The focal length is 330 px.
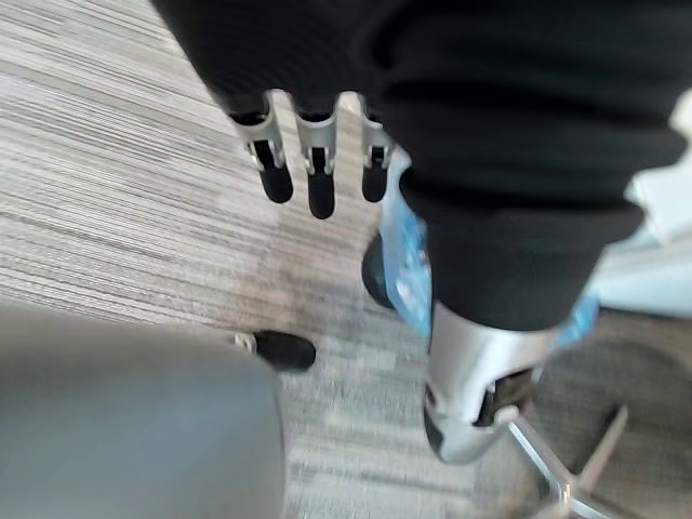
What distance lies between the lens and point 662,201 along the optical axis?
36.7cm

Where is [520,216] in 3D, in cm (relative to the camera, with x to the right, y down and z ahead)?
(2.6, -0.8, 5.1)

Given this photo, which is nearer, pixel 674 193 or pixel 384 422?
pixel 674 193

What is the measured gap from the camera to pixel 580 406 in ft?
2.11

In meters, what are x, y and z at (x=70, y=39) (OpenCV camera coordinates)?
(-0.483, -0.384, 0.547)

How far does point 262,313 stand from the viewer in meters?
0.54

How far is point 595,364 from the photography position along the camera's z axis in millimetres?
668

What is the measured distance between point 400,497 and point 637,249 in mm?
507

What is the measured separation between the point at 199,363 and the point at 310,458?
478 mm

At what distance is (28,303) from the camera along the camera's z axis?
467 mm

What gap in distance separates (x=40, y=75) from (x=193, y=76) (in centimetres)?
23.3

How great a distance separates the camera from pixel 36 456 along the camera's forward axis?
83 millimetres

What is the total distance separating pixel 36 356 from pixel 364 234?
0.54 meters

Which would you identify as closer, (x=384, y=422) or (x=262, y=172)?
(x=262, y=172)

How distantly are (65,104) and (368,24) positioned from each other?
705 millimetres

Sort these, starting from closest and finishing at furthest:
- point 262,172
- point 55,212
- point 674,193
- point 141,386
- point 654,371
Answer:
point 141,386 < point 262,172 < point 674,193 < point 55,212 < point 654,371

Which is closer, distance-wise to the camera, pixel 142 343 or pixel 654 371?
pixel 142 343

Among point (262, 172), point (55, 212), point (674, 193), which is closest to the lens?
point (262, 172)

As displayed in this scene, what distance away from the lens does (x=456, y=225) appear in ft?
0.18

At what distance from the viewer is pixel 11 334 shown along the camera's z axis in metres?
0.09

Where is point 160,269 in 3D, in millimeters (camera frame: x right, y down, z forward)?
(-308, 4, 515)

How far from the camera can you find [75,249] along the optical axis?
0.49m

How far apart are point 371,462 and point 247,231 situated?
43.7 centimetres
